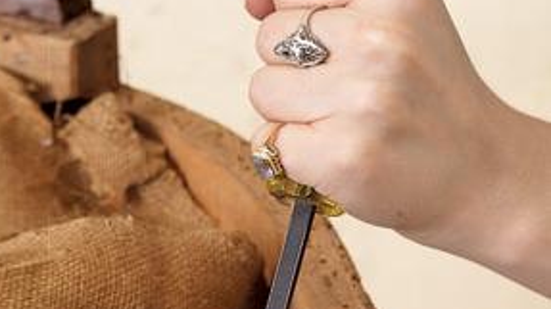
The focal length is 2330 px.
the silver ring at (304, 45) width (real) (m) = 0.017
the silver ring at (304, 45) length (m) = 0.025
